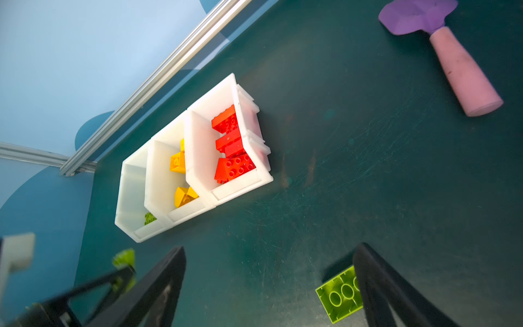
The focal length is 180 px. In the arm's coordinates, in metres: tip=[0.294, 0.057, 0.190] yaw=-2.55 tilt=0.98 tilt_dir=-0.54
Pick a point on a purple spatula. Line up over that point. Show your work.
Purple spatula: pixel (464, 73)
Spot straight below the gripper: (334, 239)
Offset right in the picture: about 0.159 m
Offset up in the picture: about 0.153 m
Picture right, in the arm's axes = (cos(yaw), sin(yaw)) = (cos(-2.55), sin(-2.55)) = (-0.830, -0.558)
Picture up, in the arm's axes = (-sin(yaw), cos(yaw)) = (0.558, -0.830)
Move = offset right * picture right + offset up * picture up = 0.159 * (-0.830, -0.558) + 0.153 * (0.558, -0.830) = (-0.047, -0.216) m
Goal = tip + move = (0.294, 0.057) + (-0.047, -0.216) = (0.247, -0.159) m
Distance to move = sqrt((-0.047)^2 + (-0.216)^2) = 0.221 m
Lined up to begin with (within 0.02 m)? 0.221 >= 0.02, so no
